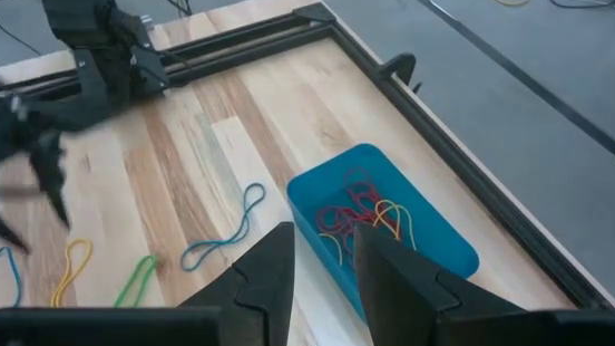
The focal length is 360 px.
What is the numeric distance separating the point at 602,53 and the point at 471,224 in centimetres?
227.2

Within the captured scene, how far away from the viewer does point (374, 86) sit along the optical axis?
23.40 inches

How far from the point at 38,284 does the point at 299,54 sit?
0.506 metres

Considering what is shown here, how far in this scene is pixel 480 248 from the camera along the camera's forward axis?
44.3cm

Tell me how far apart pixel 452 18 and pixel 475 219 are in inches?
83.75

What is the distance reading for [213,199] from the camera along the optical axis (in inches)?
18.30

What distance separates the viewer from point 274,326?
0.066 metres

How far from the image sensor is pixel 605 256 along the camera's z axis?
137.4cm

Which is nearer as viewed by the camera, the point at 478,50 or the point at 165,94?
the point at 165,94

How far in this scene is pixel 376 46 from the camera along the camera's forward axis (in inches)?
80.72

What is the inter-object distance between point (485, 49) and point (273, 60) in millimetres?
1852

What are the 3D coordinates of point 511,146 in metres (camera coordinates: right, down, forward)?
(0.920, -0.118, 1.664)

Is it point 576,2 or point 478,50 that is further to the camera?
point 576,2

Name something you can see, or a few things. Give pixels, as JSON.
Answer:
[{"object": "bin", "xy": [379, 221]}]

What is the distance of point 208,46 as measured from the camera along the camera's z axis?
2.008ft

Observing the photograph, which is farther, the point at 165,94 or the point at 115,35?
the point at 165,94

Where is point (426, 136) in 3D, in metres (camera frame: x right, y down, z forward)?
(0.172, -0.053, 0.533)

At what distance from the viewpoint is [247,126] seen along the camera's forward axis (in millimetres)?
536
